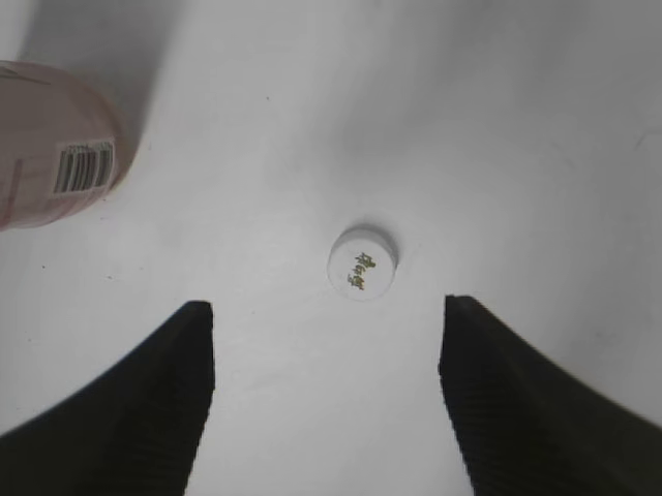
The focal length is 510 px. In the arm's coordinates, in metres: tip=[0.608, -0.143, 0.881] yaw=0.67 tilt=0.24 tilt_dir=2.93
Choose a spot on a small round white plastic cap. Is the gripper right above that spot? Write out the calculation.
Small round white plastic cap: pixel (362, 260)
Going straight down, the gripper lands at: (354, 250)
Offset right in the image ≈ 0.003 m
Offset up in the image ≈ -0.004 m
Image right, in the arm's axes = (cos(yaw), sin(yaw)) = (cos(0.67), sin(0.67)) = (0.784, 0.621)
Image up, in the arm's axes = (-sin(yaw), cos(yaw)) = (-0.621, 0.784)
Move = offset right · image right + offset up · image up = 0.003 · (0.784, 0.621) + (-0.004) · (-0.621, 0.784) = (0.005, -0.001) m
New position = tip + move = (0.608, -0.143) + (0.005, -0.001) = (0.613, -0.144) m
Length of the move = √(0.005² + (-0.001)²) = 0.005 m
Lined up (within 0.02 m)? 0.005 < 0.02, so yes
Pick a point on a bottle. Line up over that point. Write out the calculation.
Bottle: pixel (63, 144)
Going straight down, the gripper lands at: (354, 250)
Offset right in the image ≈ -0.094 m
Offset up in the image ≈ 0.040 m
Image right, in the arm's axes = (cos(yaw), sin(yaw)) = (cos(0.67), sin(0.67)) = (0.784, 0.621)
Image up, in the arm's axes = (-sin(yaw), cos(yaw)) = (-0.621, 0.784)
Move = offset right · image right + offset up · image up = -0.094 · (0.784, 0.621) + 0.040 · (-0.621, 0.784) = (-0.099, -0.027) m
New position = tip + move = (0.608, -0.143) + (-0.099, -0.027) = (0.509, -0.170) m
Length of the move = √((-0.099)² + (-0.027)²) = 0.103 m
Lined up before the move (within 0.02 m)? 0.103 ≥ 0.02, so no
